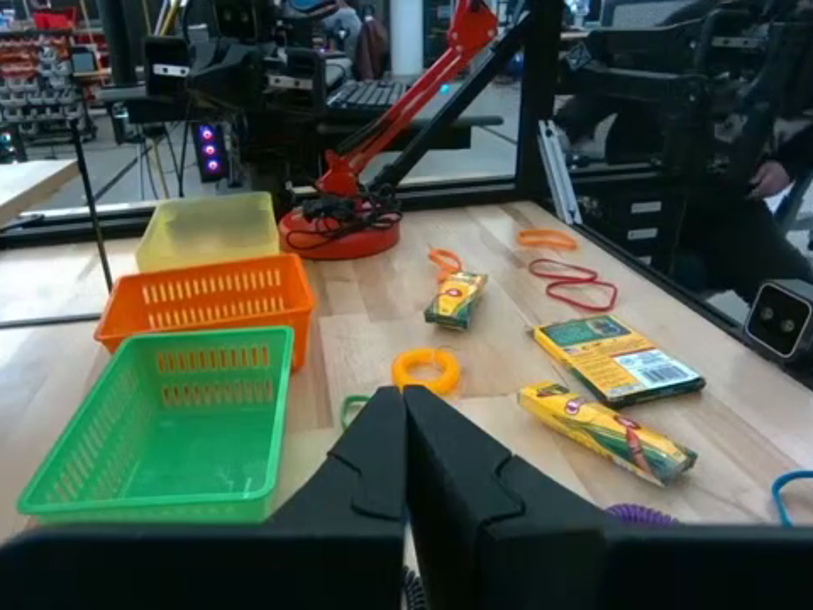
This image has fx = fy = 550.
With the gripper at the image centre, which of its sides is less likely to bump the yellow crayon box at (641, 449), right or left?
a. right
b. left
b
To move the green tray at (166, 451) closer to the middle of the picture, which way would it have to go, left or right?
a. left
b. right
b
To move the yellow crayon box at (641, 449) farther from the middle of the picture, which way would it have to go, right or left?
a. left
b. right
b
